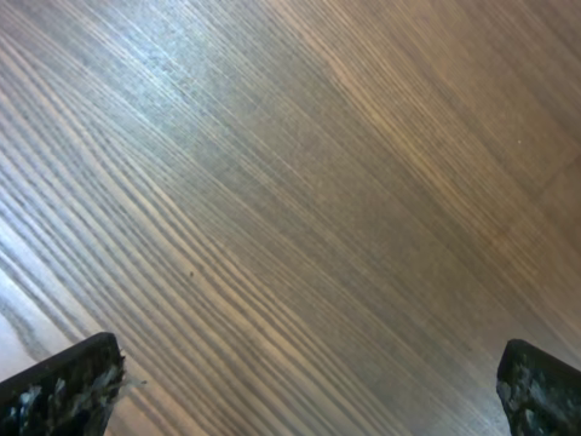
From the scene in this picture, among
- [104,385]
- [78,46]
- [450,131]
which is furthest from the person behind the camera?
[450,131]

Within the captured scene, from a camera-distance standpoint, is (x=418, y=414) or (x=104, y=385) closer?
(x=104, y=385)

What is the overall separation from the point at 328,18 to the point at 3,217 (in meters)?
0.226

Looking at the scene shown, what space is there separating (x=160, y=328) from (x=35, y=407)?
0.180 meters

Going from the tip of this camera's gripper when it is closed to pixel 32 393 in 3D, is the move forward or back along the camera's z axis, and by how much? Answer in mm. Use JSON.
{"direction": "back", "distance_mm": 26}

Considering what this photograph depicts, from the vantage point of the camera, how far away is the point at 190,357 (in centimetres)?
24.4

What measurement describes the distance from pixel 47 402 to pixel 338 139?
0.681 ft

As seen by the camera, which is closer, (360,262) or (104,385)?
(104,385)

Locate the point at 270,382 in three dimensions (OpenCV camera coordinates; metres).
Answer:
(-0.012, 0.104, 0.249)

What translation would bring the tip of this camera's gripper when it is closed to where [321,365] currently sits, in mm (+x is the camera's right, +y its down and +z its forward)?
(15, 61, 157)

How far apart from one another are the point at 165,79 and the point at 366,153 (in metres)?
0.130

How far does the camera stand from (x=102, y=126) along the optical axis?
0.235m

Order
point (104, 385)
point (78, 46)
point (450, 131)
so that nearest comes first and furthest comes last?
point (104, 385) → point (78, 46) → point (450, 131)

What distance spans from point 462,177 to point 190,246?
18.2cm

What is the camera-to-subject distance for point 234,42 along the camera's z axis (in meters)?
0.240

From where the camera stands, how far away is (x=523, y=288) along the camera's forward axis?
26.3 centimetres

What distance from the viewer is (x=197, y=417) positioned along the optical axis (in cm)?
24.6

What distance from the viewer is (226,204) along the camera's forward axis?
0.243 metres

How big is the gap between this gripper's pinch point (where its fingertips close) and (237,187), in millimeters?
162

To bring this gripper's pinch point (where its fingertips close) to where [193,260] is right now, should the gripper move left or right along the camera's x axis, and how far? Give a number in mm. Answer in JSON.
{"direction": "left", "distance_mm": 64}

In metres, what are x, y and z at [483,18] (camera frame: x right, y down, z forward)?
(0.130, -0.134, 0.254)

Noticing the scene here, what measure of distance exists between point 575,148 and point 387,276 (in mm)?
164

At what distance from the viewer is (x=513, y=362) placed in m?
0.087

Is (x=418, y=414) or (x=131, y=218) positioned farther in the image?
(x=418, y=414)

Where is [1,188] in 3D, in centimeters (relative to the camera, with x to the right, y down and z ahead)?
(-16.4, -1.7, 23.1)

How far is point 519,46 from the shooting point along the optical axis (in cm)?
25.7

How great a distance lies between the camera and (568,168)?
26.3 centimetres
